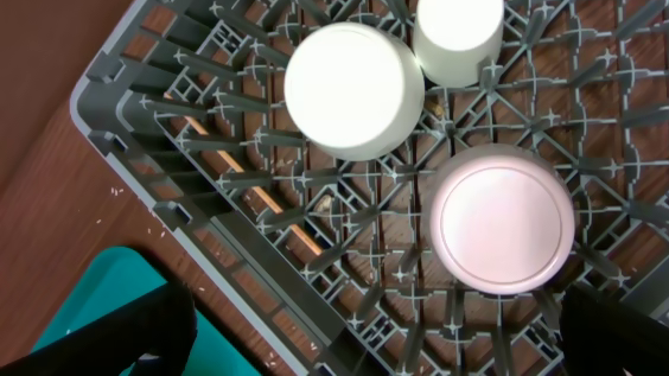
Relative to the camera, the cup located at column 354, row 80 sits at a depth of 29.5 cm.
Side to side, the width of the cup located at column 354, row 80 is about 11.2 cm.
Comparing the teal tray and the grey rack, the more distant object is the teal tray.
